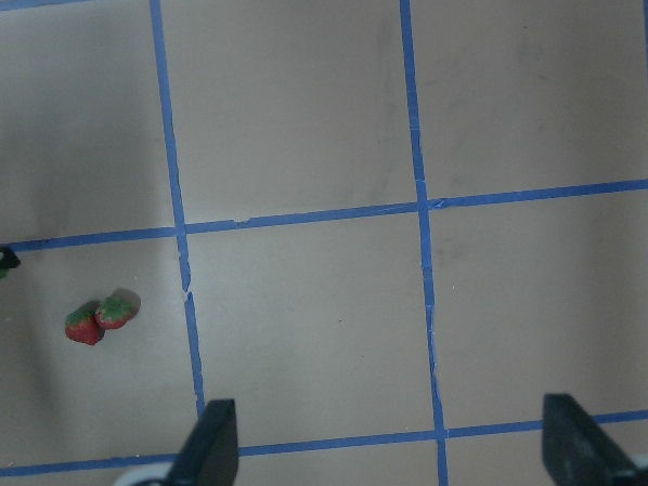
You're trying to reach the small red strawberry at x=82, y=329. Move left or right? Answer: Should be left.
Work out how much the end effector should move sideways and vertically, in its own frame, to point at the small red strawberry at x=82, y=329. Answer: Go 0.273 meters left and 0.075 meters down.
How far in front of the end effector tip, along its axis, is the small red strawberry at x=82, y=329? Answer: Around 0.318 meters to go.
